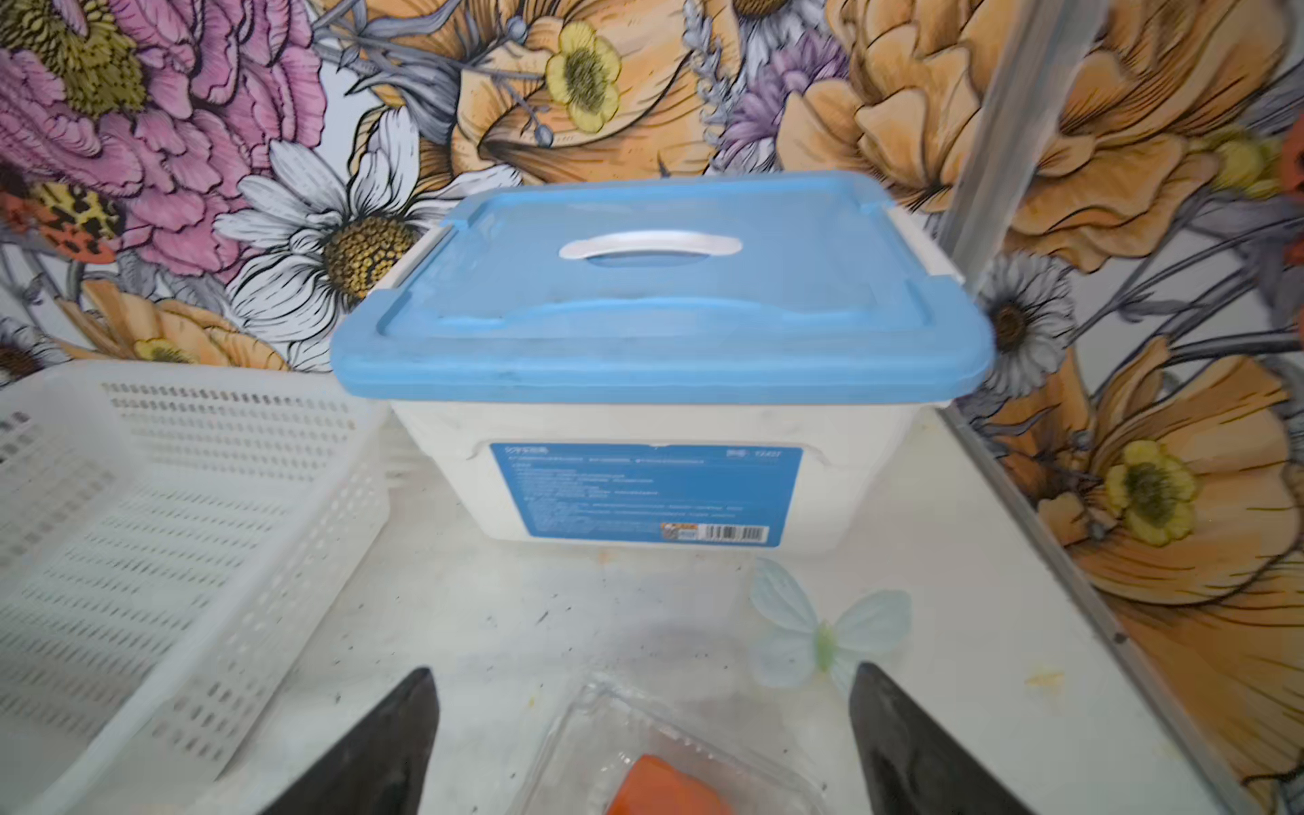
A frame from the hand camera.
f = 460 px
The real-world width of the container at (659, 363) is close to 12.5 inches.
Between the container at (659, 363) and the white perforated basket at (197, 504), the distance is 18.3 inches.
Between the white perforated basket at (197, 504) and the container at (659, 363), the one closer to the camera is the container.
